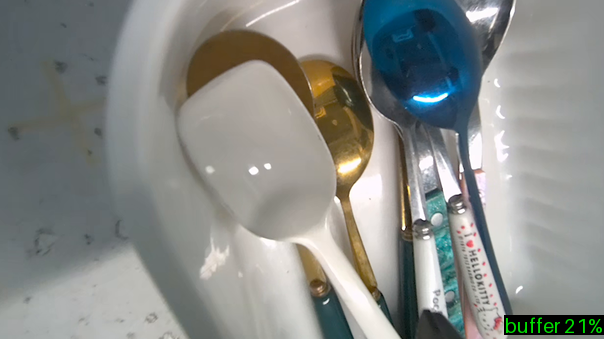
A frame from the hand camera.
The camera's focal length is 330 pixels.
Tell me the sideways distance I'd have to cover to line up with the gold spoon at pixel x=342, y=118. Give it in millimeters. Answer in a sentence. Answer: Taken left-right from the claw, the gold spoon at pixel x=342, y=118 is located 5 mm to the right.
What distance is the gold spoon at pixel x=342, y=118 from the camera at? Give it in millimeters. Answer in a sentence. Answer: Along the camera's viewing axis, the gold spoon at pixel x=342, y=118 is 122 mm out.
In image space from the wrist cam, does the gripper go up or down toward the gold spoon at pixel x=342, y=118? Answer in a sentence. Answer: To point straight at the gold spoon at pixel x=342, y=118, the robot's hand shifts in its camera picture up.
